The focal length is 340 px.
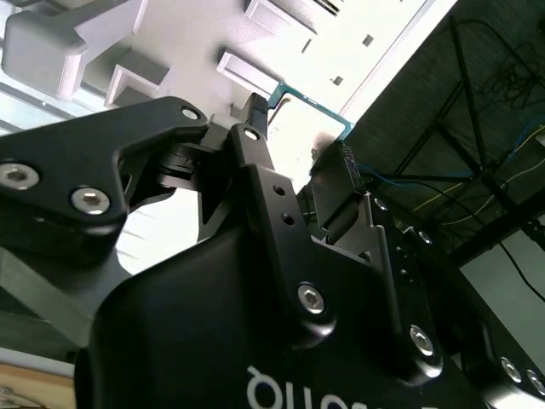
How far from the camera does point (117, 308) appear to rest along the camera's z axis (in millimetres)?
57

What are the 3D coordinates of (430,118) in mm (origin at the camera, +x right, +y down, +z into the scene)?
(579, -306, 1216)

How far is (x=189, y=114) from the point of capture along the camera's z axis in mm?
110

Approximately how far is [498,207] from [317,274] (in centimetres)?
173.0

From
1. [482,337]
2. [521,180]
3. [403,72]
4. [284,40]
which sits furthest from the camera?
[521,180]

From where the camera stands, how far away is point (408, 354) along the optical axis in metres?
0.070

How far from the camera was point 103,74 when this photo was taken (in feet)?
0.944

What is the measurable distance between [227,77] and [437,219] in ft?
4.817

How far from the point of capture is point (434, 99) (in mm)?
1172

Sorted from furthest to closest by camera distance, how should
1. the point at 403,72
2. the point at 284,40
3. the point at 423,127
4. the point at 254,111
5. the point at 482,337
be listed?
the point at 423,127, the point at 403,72, the point at 284,40, the point at 254,111, the point at 482,337

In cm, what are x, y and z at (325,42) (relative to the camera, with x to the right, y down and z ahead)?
(4.5, -13.2, 27.5)

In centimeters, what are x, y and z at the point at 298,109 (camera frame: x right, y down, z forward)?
(1.2, -4.0, 14.5)

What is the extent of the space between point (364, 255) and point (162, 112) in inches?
2.98

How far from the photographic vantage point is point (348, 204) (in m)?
0.135

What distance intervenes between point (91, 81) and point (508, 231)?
4.043 ft

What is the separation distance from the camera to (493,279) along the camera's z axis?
1.199m

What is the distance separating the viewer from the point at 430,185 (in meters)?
1.363

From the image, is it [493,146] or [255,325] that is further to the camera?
[493,146]

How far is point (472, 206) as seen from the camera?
147.4cm

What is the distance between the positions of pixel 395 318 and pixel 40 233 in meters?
0.075

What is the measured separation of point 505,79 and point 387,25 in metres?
1.152

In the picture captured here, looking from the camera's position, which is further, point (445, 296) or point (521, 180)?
point (521, 180)

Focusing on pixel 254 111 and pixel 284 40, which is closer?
pixel 254 111
